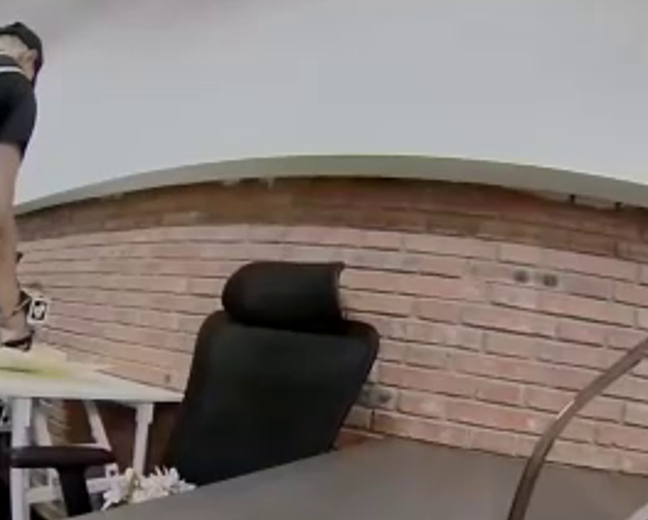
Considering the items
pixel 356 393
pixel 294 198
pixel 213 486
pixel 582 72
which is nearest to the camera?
pixel 213 486

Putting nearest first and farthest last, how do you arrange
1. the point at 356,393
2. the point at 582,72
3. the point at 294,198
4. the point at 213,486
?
1. the point at 213,486
2. the point at 356,393
3. the point at 582,72
4. the point at 294,198

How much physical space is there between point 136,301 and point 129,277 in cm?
11.8

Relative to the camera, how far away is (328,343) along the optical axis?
84.8cm

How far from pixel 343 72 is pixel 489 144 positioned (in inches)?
20.31

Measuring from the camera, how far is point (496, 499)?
0.351 meters

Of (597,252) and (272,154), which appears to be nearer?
(597,252)

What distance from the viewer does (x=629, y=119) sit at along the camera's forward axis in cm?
74.3

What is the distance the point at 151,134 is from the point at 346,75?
2.463ft

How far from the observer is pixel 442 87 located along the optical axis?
3.235 ft

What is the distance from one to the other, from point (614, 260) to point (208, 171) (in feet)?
4.011

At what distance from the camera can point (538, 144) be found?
2.663ft

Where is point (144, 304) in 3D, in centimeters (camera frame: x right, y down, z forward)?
(-63.0, 12.7, 134.8)

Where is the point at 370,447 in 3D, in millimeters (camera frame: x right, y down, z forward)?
(73, 352, 651)

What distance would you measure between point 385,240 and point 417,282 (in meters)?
0.154

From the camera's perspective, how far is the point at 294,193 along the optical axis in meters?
1.219

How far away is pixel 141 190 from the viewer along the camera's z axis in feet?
5.168

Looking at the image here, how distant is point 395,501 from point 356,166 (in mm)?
876

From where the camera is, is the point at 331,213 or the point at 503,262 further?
the point at 331,213

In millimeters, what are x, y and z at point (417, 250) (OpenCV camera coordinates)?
(239, -32, 977)

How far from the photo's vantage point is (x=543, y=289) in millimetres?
802

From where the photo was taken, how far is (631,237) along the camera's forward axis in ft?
2.470
